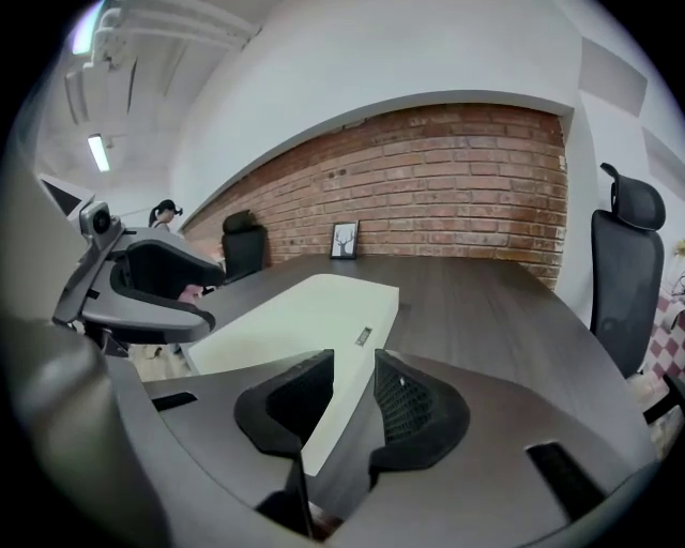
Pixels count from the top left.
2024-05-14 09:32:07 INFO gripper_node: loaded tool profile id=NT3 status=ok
Estimate the camera's range to pixel 465,291.
Pixel 465,291 lies at roughly 378 mm from the camera.
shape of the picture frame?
upright rectangle
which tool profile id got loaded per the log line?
NT3
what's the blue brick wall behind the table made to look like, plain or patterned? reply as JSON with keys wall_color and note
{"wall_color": "reddish-brown", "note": "the brick wall isn't blue; it shows a pattern of bricks with pale mortar lines"}
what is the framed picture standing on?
The framed picture is standing on the dark table, in front of the wall.
